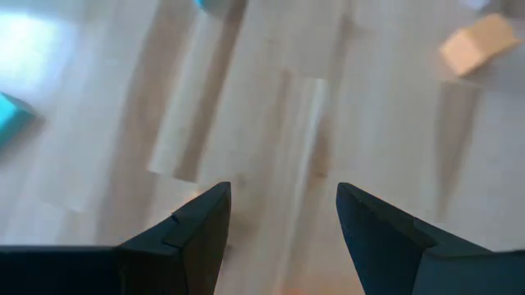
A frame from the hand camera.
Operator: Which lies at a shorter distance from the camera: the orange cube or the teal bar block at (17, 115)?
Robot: The orange cube is closest.
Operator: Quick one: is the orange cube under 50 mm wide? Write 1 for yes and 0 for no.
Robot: 1
